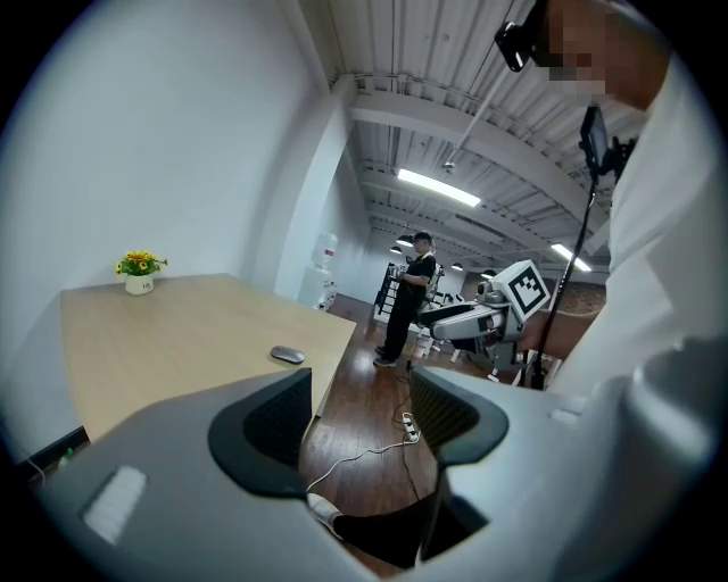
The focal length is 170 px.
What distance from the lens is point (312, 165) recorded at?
1.201 m

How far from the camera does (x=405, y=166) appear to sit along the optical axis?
2582 millimetres

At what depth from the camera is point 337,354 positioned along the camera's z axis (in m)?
0.609

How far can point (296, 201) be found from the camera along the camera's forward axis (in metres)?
1.221

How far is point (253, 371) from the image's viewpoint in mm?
384

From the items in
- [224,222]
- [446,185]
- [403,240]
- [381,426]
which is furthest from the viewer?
[403,240]

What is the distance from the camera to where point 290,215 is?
1238 mm

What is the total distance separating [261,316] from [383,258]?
4114 mm

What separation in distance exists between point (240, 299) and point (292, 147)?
133.2 cm

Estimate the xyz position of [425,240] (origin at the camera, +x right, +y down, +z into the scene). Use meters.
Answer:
(0.704, -0.574, 1.897)

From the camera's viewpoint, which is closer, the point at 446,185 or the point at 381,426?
the point at 381,426

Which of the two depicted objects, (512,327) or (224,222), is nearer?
(512,327)

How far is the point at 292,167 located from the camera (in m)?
1.182

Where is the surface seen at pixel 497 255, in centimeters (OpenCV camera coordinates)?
(363.0, -94.9, 400.1)

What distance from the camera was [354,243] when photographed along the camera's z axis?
4.226m

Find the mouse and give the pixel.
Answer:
[287, 355]

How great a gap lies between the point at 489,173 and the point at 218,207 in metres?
3.198

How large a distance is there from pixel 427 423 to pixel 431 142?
9.520 feet
